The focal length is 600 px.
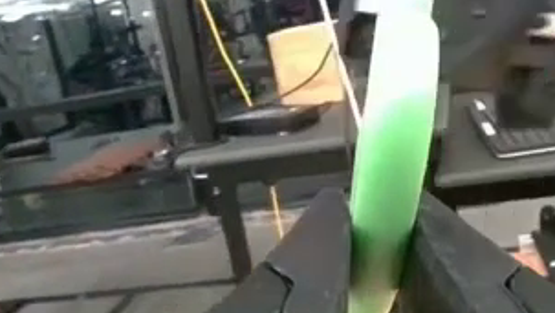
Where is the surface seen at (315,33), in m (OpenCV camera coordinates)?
(0.075, -0.236, 1.123)

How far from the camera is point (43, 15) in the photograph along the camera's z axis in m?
3.486

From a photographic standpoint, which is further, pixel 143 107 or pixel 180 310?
pixel 143 107

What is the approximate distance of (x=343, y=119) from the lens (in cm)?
99.0

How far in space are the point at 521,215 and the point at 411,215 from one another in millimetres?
855

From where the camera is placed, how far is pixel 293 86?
44.22 inches

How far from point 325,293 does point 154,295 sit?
2834mm

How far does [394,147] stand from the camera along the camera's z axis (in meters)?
0.082

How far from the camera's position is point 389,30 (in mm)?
86

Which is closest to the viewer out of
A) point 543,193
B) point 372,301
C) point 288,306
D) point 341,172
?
point 288,306

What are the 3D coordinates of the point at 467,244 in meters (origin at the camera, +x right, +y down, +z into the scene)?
(0.026, 0.012, 0.079)

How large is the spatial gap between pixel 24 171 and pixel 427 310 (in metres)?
2.344

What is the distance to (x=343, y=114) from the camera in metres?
0.998

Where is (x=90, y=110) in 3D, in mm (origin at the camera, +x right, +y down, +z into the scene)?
(-1100, -277, 3578)

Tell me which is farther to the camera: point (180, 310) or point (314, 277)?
point (180, 310)

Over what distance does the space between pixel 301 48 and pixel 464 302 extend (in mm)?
1097

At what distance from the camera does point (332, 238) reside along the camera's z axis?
0.081 meters

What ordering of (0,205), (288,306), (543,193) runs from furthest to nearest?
(0,205)
(543,193)
(288,306)

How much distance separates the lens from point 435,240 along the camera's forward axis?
8.0 centimetres

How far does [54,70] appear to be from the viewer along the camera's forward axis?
3.551 m

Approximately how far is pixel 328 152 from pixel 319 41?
27.8 centimetres

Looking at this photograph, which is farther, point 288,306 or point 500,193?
point 500,193

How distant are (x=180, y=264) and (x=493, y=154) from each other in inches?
92.57
